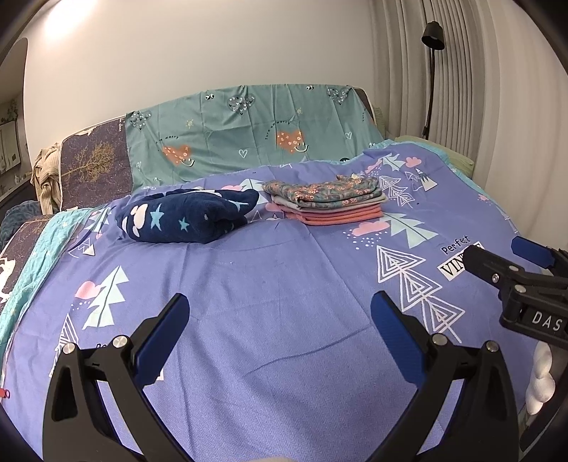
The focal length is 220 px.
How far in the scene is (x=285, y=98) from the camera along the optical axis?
3.475ft

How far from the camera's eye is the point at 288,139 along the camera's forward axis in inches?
42.98

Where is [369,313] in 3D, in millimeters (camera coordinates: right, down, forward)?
(115, 111, 267)

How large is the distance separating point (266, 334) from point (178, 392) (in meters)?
0.130

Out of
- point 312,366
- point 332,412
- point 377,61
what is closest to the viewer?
point 332,412

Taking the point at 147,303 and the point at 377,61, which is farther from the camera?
the point at 377,61

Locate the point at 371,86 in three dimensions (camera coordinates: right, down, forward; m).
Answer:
(0.678, -1.101, 1.320)

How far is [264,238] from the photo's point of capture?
0.425 m

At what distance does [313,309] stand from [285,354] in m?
0.076

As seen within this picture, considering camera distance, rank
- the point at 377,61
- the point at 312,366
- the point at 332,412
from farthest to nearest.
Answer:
the point at 377,61 → the point at 312,366 → the point at 332,412

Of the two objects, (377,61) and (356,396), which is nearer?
(356,396)

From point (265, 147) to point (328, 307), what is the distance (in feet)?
3.168

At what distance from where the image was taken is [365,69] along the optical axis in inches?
48.69

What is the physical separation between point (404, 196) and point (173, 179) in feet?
3.270

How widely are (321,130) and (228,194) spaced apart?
849mm

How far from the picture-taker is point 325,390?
0.597 feet

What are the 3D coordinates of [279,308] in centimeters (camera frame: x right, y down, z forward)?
(-0.6, 10.4, 28.3)

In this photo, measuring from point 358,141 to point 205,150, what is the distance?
2.701 ft

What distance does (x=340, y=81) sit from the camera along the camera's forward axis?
1.236 metres

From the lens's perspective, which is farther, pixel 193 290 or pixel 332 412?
pixel 193 290

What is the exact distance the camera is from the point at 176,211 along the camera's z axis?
1.322 feet

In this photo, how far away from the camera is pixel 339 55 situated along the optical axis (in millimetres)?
1135

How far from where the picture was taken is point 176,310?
92mm
